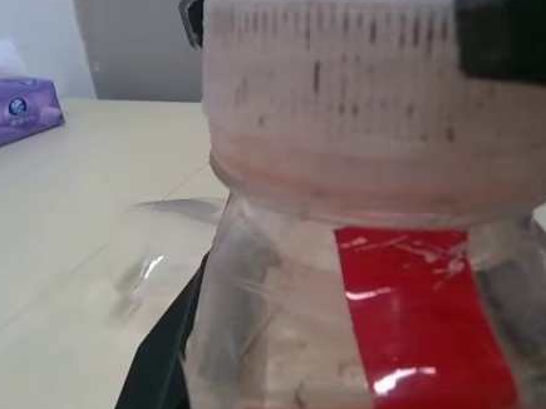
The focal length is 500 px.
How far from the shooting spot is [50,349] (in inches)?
11.29

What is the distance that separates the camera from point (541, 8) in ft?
0.159

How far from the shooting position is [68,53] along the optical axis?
828 millimetres

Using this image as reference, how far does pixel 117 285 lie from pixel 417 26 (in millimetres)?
306

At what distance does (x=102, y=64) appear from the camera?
86.1 cm

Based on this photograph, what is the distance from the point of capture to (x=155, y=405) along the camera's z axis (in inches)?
2.47

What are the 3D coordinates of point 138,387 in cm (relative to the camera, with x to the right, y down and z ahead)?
(-1.7, 2.4, 6.7)

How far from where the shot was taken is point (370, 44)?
5.6 centimetres

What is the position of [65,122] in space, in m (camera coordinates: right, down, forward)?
(-0.285, -0.114, 0.704)

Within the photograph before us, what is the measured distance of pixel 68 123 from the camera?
697 mm

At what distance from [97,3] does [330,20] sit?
86.4 centimetres

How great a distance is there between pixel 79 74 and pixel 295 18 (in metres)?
0.880

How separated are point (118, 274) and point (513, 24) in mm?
320

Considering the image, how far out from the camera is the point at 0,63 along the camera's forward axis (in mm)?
643

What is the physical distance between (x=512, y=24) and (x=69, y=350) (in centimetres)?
29.0

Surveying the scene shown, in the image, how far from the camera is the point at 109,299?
320mm

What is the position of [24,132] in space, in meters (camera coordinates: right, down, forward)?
(-0.309, -0.091, 0.637)

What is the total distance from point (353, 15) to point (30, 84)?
2.234ft
